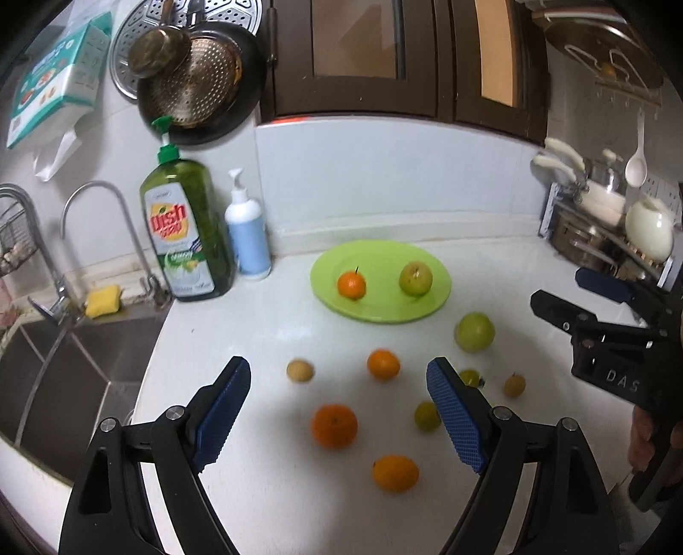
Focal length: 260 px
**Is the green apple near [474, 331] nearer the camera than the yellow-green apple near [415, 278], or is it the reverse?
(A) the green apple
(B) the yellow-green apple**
A

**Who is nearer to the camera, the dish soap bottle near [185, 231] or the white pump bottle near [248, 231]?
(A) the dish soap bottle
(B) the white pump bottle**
A

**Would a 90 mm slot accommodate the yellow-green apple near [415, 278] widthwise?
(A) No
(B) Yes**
B

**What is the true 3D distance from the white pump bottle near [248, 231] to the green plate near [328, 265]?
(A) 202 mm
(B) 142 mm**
B

